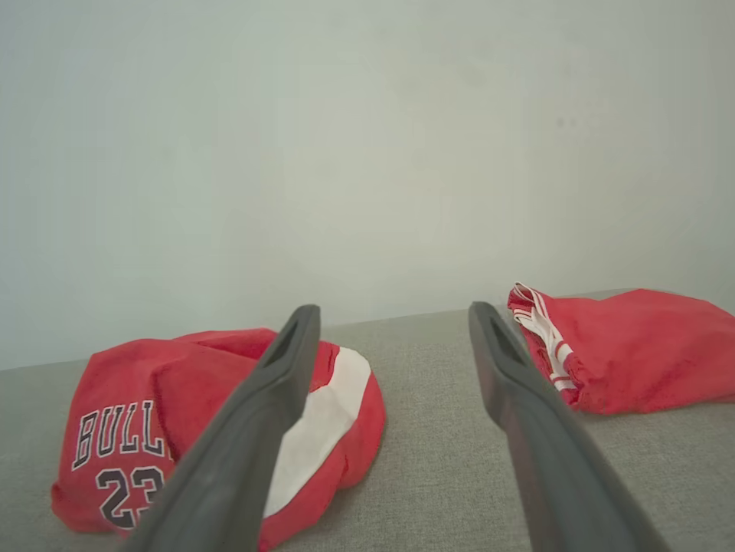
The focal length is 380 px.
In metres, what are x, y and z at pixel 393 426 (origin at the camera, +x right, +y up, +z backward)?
(0.020, -0.115, -0.274)

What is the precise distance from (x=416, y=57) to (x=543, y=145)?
0.707 feet

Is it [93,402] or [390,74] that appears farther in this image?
[390,74]

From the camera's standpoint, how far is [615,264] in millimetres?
562

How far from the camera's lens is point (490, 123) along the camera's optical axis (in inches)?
20.74

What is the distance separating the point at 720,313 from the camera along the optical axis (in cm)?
30.5

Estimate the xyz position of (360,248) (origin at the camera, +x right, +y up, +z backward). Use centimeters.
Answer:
(-0.9, 4.5, -59.8)

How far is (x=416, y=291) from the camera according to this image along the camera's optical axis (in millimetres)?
611

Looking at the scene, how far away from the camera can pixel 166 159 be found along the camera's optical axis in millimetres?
588

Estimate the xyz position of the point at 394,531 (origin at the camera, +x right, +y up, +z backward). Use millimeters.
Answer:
(15, -147, -200)

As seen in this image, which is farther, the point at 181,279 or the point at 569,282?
the point at 181,279

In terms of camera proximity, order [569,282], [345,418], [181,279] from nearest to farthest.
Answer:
[345,418]
[569,282]
[181,279]

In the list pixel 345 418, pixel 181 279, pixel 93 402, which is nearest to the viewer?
pixel 93 402

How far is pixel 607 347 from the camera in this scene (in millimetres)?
263

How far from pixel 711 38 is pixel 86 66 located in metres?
0.870

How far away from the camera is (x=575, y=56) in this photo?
1.613 ft

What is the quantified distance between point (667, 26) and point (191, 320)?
2.763 ft

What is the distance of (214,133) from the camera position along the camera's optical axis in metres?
0.571

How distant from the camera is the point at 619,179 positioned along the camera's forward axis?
525mm

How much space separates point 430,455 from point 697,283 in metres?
0.606

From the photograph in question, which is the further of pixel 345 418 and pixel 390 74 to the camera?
pixel 390 74

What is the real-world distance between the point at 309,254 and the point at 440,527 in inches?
18.47

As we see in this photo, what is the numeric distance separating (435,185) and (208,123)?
0.337 m
